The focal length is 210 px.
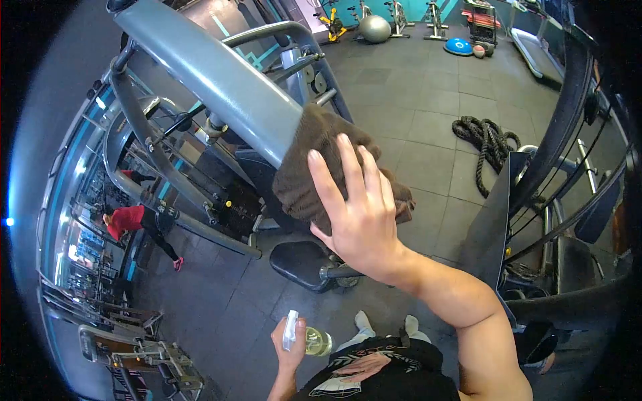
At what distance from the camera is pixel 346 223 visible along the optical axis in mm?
214

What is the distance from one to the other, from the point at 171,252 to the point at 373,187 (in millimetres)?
2897

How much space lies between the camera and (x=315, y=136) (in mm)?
224

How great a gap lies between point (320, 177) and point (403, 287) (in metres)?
0.169

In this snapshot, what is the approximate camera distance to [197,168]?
1394mm

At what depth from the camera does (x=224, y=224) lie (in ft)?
5.207

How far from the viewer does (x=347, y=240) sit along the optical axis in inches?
8.71

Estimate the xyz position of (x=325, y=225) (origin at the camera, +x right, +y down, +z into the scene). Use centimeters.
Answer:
(0.1, 2.9, 23.6)

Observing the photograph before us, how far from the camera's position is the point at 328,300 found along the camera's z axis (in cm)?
136.4

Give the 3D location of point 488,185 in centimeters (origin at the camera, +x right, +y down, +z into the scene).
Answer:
(128.7, -11.1, 124.1)

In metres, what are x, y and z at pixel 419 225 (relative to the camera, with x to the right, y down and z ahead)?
(0.717, 0.192, 1.435)

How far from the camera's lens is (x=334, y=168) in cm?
22.0

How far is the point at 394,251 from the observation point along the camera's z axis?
0.764 feet

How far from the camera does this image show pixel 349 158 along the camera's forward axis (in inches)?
8.65
